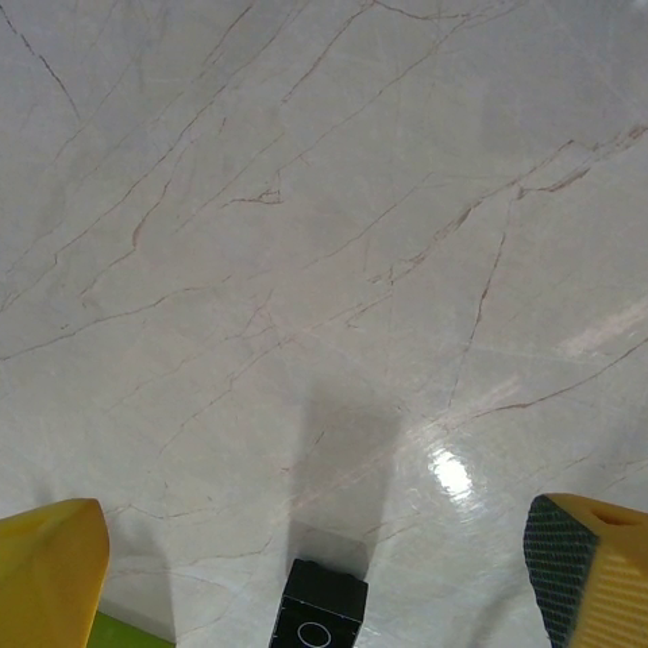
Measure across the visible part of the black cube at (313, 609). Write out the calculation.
Real span ~ 3.1 cm
Edges: (280, 601), (360, 622)
Span in pixels = sqrt((360 - 280)**2 + (622 - 601)**2) = 83 px
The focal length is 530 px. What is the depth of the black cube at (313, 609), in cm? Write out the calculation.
Distance = focal length * real span / span in pixels = 530 * 3.1 / 83 = 19.8 cm
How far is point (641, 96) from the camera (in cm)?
14.5
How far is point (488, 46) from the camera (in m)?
0.149
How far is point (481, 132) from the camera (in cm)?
15.7
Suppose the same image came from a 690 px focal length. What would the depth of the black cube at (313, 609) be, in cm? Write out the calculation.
Distance = focal length * real span / span in pixels = 690 * 3.1 / 83 = 25.8 cm
